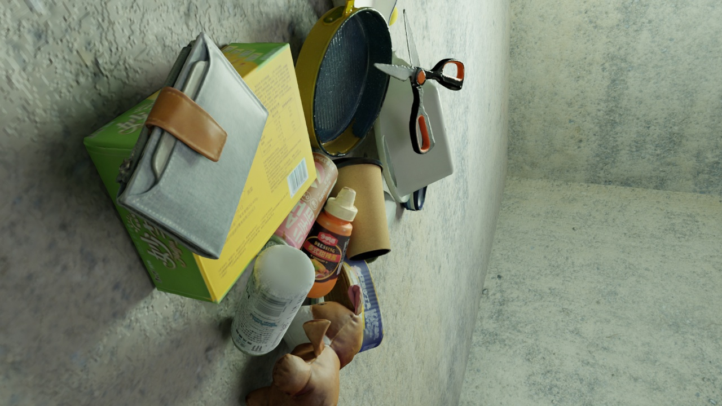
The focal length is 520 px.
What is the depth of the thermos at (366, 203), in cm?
72.3
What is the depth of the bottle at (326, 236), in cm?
67.0
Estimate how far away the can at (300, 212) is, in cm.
62.8
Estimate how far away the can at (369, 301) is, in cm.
77.1
